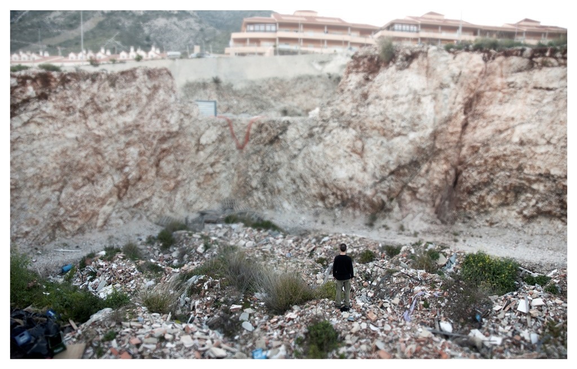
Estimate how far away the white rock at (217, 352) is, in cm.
583.2
